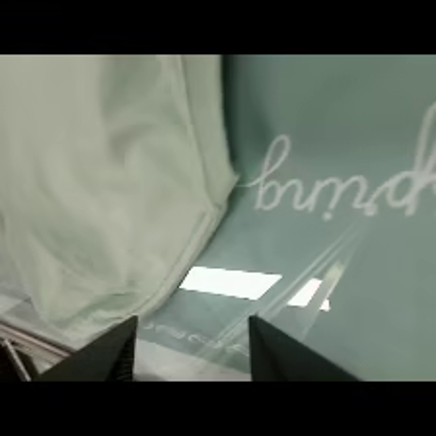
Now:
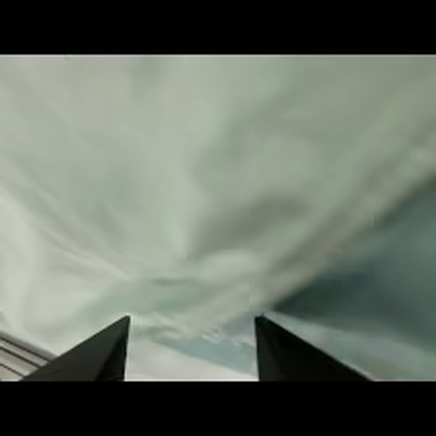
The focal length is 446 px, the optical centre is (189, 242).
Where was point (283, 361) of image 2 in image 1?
on the gripper
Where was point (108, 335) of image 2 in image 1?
on the gripper
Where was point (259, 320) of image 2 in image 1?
on the gripper
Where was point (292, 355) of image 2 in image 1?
on the gripper
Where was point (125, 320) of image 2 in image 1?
on the gripper
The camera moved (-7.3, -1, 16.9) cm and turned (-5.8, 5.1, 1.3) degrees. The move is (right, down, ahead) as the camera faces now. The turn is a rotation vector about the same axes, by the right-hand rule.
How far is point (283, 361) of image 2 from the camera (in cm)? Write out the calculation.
In image 1: it moves with the camera, so can't triangulate
Estimated depth ~ 16.0 cm
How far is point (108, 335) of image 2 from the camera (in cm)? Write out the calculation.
In image 1: it moves with the camera, so can't triangulate
Estimated depth ~ 16.8 cm
